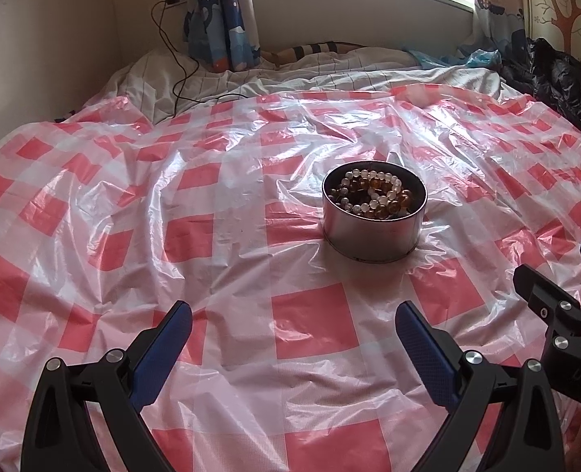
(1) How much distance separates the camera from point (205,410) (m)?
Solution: ~0.125 m
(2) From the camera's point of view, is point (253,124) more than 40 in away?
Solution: No
